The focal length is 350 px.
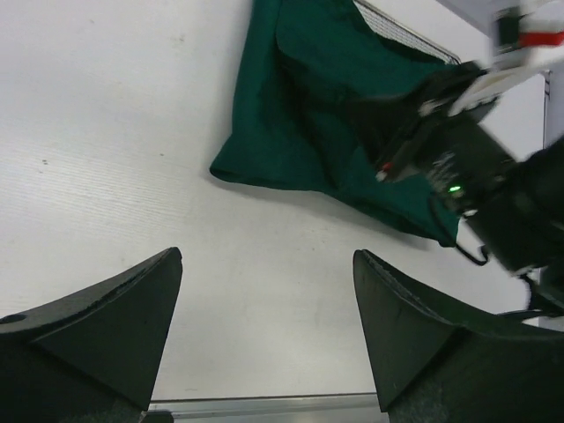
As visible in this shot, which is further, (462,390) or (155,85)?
(155,85)

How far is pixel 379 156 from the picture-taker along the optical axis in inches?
11.76

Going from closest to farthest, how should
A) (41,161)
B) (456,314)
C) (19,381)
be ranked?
(19,381)
(456,314)
(41,161)

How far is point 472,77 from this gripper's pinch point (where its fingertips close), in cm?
18.5

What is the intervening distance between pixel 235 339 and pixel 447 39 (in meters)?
0.637

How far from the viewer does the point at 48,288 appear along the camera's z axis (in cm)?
33.2

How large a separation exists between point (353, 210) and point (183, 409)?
0.336 metres

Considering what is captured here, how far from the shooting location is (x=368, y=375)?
1.663 feet

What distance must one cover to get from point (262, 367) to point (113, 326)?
378 millimetres

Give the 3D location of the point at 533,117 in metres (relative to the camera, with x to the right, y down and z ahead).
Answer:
(0.563, -0.217, 0.761)

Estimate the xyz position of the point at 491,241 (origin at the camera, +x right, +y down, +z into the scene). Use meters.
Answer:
(0.154, 0.019, 0.250)

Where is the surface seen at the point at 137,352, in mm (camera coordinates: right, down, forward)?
(-43, 41, 103)

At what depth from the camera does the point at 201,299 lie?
1.311 feet

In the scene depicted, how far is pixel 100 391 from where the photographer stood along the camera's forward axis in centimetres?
8.2

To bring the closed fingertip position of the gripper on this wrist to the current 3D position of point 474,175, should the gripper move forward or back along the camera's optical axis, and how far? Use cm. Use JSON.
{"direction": "forward", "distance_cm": 9.7}

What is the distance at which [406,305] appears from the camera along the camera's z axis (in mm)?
86

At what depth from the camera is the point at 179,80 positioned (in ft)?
1.322

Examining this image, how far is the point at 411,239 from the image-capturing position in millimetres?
560

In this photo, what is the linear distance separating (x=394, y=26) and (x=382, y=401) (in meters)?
0.598

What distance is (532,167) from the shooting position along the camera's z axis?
8.93 inches

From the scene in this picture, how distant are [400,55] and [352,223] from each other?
0.286m

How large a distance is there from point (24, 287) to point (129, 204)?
12.3cm

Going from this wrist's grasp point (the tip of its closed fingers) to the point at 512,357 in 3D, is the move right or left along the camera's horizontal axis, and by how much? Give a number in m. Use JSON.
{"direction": "right", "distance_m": 0.037}

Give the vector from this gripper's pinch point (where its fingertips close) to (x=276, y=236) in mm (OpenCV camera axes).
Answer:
(0, 10, 299)

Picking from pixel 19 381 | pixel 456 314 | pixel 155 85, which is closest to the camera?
pixel 19 381

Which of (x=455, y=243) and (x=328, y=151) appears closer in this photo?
(x=328, y=151)

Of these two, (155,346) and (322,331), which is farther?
(322,331)
